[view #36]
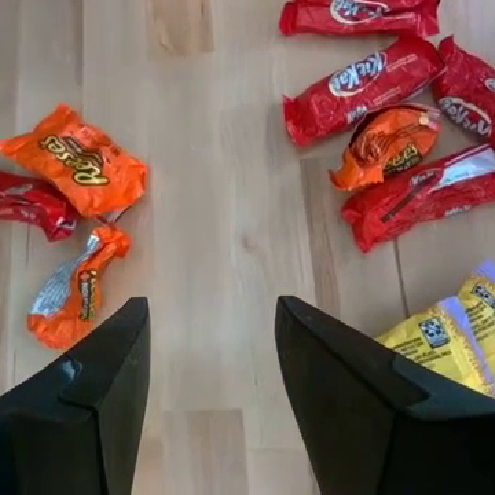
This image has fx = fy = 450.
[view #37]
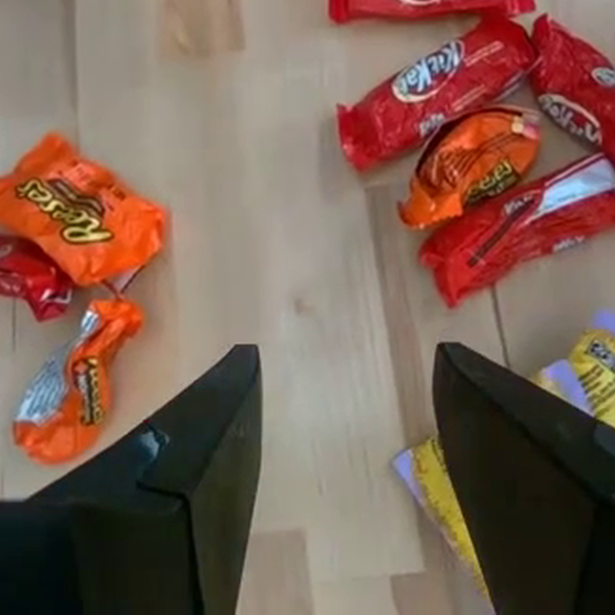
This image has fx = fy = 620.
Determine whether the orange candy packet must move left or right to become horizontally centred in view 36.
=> left
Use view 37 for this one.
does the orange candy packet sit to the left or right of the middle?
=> right
